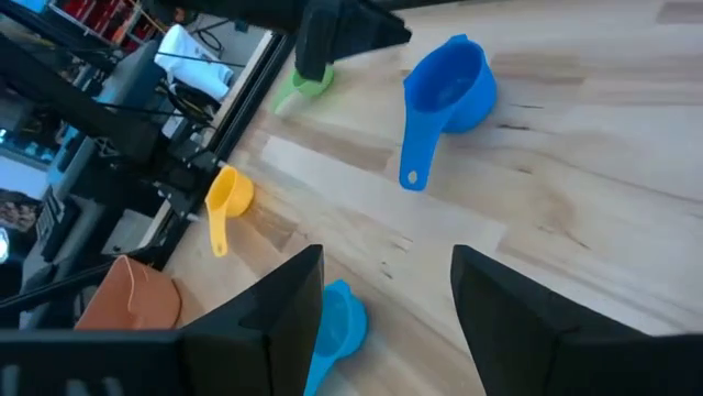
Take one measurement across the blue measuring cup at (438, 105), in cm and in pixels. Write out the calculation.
Real size: about 10.1 cm
Opposite edges: (402, 147), (483, 53)
Size in the image = sqrt((483 - 402)^2 + (147 - 53)^2) = 124 px
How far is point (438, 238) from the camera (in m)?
0.305
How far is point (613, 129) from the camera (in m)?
0.249
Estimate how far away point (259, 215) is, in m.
0.508
